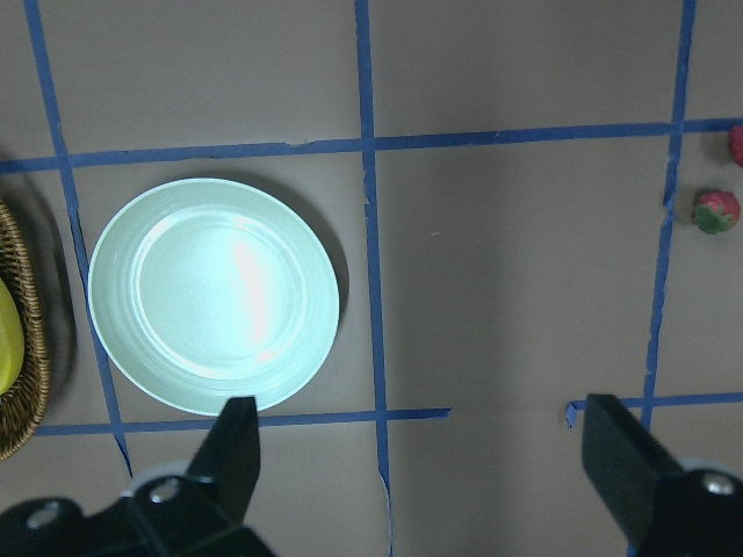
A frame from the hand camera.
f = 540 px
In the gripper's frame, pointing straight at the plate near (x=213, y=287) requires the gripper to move down.
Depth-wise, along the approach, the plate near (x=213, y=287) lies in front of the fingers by 28.0 centimetres.
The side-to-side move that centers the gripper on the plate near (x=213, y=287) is 15.4 centimetres to the left.
